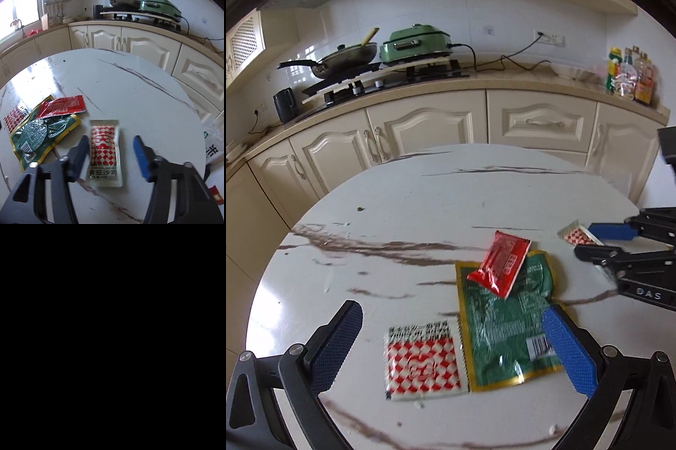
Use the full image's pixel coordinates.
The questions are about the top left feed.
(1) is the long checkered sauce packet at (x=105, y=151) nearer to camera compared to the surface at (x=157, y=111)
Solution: yep
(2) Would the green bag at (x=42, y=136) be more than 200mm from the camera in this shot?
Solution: nope
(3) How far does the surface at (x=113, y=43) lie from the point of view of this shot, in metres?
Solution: around 0.704m
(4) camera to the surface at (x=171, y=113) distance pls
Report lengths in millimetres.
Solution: around 159mm
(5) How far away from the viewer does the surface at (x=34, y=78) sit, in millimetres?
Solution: around 229mm
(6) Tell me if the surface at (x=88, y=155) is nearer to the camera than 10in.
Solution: yep
